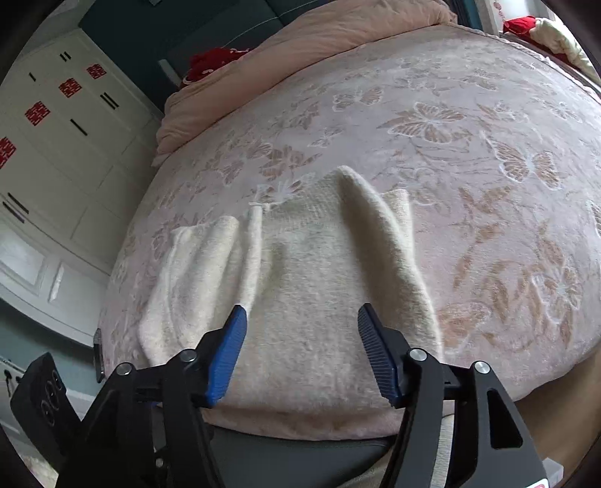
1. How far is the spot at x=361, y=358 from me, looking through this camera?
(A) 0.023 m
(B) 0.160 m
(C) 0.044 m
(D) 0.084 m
(B) 0.160 m
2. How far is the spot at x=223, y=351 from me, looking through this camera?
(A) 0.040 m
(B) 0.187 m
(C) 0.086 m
(C) 0.086 m
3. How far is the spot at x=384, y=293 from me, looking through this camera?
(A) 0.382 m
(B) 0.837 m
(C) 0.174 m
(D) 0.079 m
(C) 0.174 m
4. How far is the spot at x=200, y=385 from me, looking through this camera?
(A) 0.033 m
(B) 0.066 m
(B) 0.066 m
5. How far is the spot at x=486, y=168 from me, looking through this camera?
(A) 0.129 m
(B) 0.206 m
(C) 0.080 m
(B) 0.206 m
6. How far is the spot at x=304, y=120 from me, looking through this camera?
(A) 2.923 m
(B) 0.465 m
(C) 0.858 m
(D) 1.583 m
(B) 0.465 m
